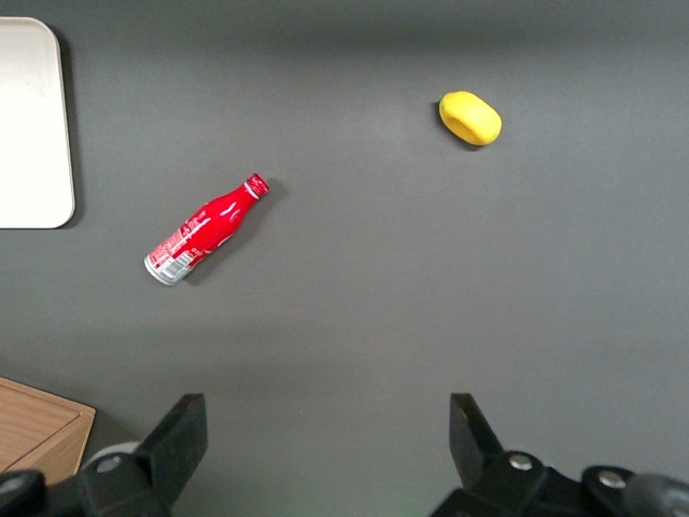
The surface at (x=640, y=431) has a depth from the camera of 62.1 cm.
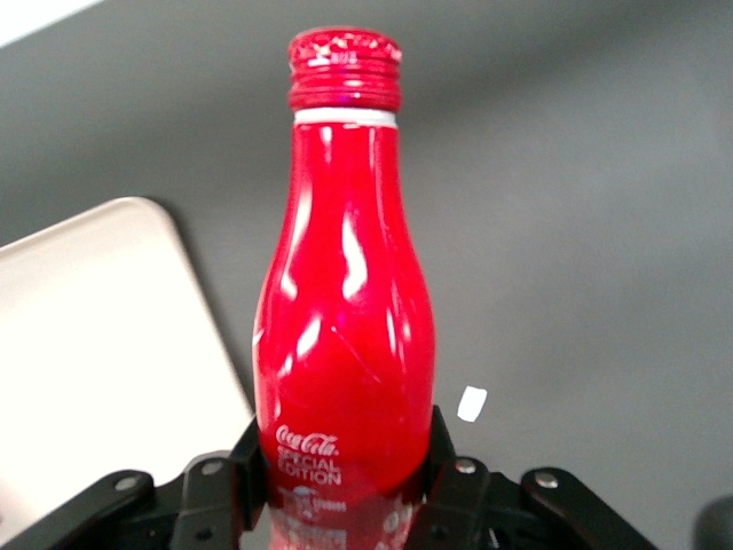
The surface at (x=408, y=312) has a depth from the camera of 10.9 cm.
